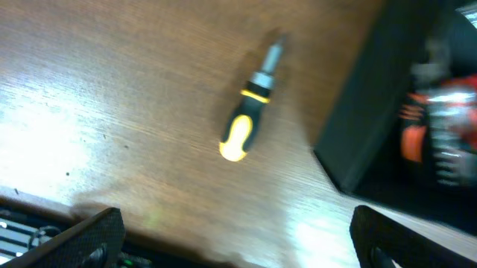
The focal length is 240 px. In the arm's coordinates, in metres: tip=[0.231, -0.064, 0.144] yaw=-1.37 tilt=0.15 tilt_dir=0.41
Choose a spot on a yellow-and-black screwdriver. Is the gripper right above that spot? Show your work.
Yellow-and-black screwdriver: at (244, 124)
Where the gripper would land: (242, 129)
Offset right in the image ~ 0.002 m
Offset up in the image ~ 0.004 m
Image right, in the arm's axes = (cos(yaw), sin(yaw)) = (cos(-1.37), sin(-1.37)) = (0.199, -0.980)
Image up, in the arm's axes = (-sin(yaw), cos(yaw)) = (0.980, 0.199)
Move = offset right * image right + offset up * image up = 0.002 * (0.199, -0.980) + 0.004 * (0.980, 0.199) = (0.004, -0.001) m
Target = tip + move = (0.231, -0.064) + (0.004, -0.001) = (0.235, -0.065) m
Length of the move = sqrt(0.004**2 + (-0.001)**2) = 0.004 m
Lined up (within 0.02 m)? 0.004 < 0.02, so yes
